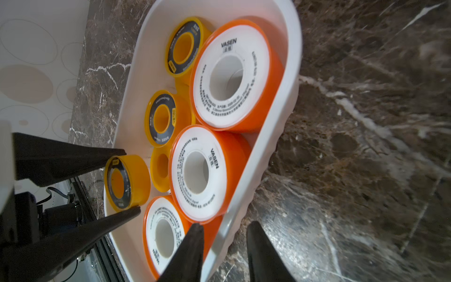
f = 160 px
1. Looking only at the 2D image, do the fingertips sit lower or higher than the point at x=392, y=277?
higher
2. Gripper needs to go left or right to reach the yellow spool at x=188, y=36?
left
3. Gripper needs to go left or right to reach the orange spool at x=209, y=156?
left
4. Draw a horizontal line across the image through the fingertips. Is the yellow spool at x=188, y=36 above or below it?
above
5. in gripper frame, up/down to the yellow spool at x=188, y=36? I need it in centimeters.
10.3cm up
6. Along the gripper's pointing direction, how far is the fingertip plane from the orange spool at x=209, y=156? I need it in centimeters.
3.8cm
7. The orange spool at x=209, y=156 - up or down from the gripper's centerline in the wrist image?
up
